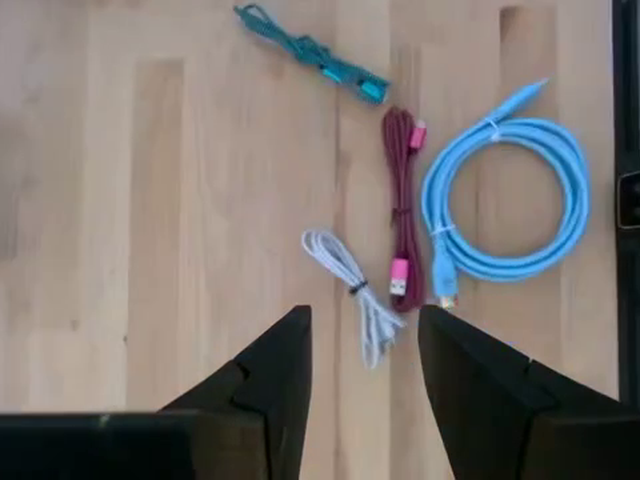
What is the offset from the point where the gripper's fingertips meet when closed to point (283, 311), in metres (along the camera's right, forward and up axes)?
(-0.043, 0.267, -0.042)

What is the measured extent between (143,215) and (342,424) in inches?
10.06

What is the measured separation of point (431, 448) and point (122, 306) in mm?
298

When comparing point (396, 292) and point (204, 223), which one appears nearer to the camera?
point (396, 292)

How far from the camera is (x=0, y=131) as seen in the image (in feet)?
1.349

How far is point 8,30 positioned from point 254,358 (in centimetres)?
49.9

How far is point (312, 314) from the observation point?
373 mm

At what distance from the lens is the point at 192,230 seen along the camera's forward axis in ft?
1.272

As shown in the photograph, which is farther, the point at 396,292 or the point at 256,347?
the point at 396,292

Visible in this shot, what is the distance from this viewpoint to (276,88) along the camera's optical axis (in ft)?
1.271

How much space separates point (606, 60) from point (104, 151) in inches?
17.67

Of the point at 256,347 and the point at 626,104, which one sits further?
the point at 626,104

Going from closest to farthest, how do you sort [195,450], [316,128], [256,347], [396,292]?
[195,450]
[256,347]
[396,292]
[316,128]

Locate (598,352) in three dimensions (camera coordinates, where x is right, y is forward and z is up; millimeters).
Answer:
(228, 349, -93)

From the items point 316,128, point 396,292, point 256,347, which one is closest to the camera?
point 256,347

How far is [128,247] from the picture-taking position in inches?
15.46

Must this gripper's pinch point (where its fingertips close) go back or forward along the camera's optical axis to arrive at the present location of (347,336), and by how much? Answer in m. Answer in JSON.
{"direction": "forward", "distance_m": 0.260}

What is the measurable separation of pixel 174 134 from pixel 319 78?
14.1cm

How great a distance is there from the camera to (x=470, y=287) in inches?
14.22

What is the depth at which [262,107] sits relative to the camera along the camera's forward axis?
15.27 inches

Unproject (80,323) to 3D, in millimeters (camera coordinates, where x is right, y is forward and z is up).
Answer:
(-219, 393, -76)

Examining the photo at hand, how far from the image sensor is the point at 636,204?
0.323 metres

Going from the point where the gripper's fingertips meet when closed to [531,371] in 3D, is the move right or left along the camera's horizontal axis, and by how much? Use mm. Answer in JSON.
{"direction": "right", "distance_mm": 24}

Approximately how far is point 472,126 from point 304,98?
14.6 centimetres

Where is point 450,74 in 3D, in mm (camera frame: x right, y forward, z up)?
(112, 373, 144)

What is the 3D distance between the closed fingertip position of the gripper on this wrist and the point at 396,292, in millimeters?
250

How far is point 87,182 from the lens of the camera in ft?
1.313
